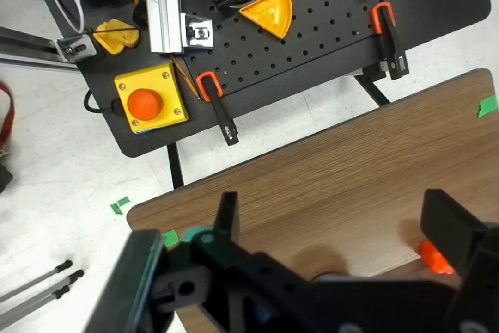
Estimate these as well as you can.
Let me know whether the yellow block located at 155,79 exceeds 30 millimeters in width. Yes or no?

yes

